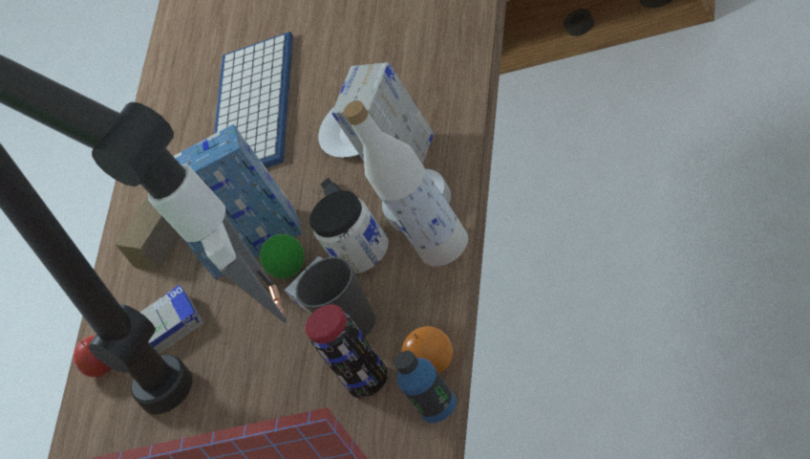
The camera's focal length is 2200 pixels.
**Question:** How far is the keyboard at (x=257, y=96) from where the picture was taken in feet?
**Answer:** ~11.8 feet

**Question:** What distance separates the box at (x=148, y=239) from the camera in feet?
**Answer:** ~11.2 feet

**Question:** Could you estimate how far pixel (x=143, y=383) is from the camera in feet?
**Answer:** ~10.5 feet

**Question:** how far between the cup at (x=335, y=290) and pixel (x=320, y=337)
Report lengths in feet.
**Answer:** ~0.7 feet

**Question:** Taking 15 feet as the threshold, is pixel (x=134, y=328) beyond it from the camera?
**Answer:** no

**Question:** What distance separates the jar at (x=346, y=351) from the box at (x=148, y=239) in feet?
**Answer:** ~1.8 feet

